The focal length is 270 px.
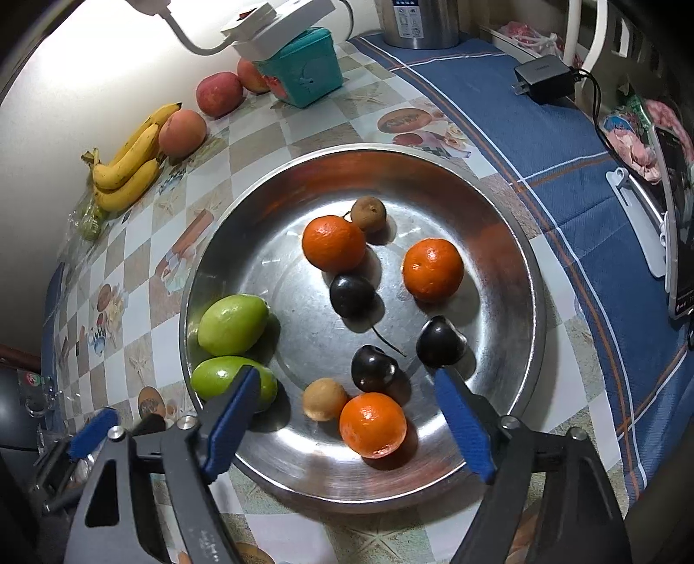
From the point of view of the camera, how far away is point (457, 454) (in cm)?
11.1

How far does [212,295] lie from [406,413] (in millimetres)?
158

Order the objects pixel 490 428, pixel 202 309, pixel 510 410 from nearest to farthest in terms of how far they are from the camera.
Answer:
pixel 490 428
pixel 510 410
pixel 202 309

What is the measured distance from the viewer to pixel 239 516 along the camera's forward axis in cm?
14.7

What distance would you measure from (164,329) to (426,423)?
0.777 ft

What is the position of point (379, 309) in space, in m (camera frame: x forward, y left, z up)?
(0.166, -0.021, -0.007)

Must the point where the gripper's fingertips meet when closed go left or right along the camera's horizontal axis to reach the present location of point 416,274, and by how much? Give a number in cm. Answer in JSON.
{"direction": "right", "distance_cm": 3.7}

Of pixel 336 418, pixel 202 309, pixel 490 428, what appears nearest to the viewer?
pixel 490 428

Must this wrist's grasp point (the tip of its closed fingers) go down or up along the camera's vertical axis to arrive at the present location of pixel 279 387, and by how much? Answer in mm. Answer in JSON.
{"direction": "down", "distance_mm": 24}

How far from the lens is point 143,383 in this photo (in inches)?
8.06

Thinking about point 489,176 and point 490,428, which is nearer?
point 490,428

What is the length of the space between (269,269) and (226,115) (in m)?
0.290

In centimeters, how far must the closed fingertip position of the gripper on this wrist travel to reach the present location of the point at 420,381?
4.9

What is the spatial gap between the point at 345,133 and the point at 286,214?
0.336 feet

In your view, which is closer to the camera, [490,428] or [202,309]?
[490,428]

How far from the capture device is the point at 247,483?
0.507 feet

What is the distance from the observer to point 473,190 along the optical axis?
0.138 meters

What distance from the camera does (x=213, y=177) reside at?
0.246 metres

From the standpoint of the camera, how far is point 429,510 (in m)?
0.121

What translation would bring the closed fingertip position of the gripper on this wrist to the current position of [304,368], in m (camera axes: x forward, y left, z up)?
(0.039, 0.028, -0.009)

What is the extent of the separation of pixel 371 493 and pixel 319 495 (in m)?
0.029

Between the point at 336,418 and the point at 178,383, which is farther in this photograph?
the point at 178,383

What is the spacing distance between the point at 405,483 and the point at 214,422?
102 mm

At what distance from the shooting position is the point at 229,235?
185 mm

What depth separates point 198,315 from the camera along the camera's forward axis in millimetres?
173

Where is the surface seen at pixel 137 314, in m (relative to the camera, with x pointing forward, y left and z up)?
(0.230, 0.232, -0.018)

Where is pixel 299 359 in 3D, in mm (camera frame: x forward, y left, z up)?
(171, 30, -40)
